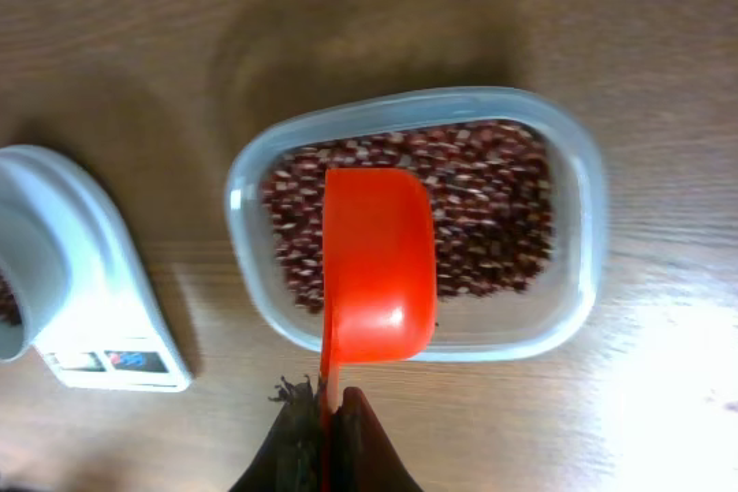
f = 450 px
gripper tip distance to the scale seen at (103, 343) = 34.8cm
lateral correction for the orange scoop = right
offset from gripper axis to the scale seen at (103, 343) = 20.0cm to the left, 16.2cm down
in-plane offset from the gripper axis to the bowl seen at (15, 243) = 20.7cm to the left, 4.6cm down
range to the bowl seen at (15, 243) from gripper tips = 28.2cm
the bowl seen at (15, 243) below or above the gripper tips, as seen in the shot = above
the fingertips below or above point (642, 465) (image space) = above
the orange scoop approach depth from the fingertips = 2.6cm
